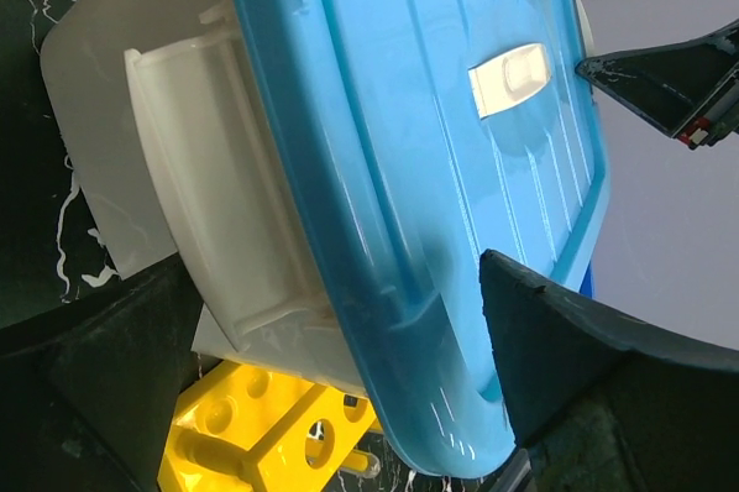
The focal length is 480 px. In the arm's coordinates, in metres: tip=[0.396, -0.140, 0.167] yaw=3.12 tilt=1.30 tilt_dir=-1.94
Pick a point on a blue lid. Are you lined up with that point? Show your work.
Blue lid: pixel (372, 0)
Where the gripper would land if lowered vertically: (339, 262)
Offset right in the image: about -0.020 m (as if seen from straight overhead; perspective puts the point's pixel right of the landing spot)
Offset up in the image: about 0.071 m
Image right, in the arm's axes = (cos(yaw), sin(yaw)) = (cos(3.12), sin(3.12)) = (-1.000, 0.022)
Image up, in the arm's axes = (-sin(yaw), cos(yaw)) = (-0.022, -1.000)
Move = offset right * image right + offset up * image up = -0.020 * (-1.000, 0.022) + 0.071 * (-0.022, -1.000) = (0.018, -0.071) m
Goal = tip + move = (0.396, -0.140) + (0.018, -0.071) = (0.414, -0.211) m
Distance to move = sqrt(0.018^2 + (-0.071)^2) = 0.073 m
Lined up (within 0.02 m)? 0.073 >= 0.02, so no
